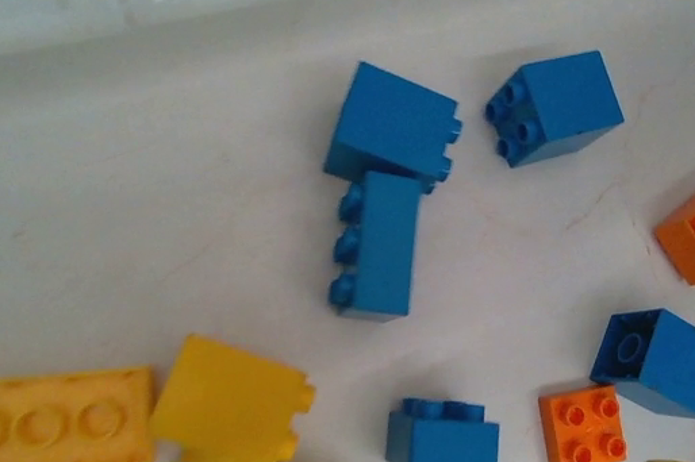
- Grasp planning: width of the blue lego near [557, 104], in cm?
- Approximately 4.9 centimeters.
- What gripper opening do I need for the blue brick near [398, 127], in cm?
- Approximately 3.8 centimeters.
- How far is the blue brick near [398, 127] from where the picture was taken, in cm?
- Approximately 18.5 centimeters.
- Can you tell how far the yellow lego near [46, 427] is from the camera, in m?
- Approximately 0.162 meters.
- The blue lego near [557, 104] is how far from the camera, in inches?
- Approximately 8.1 inches.
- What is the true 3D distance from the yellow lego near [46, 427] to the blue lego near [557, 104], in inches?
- Approximately 8.2 inches.
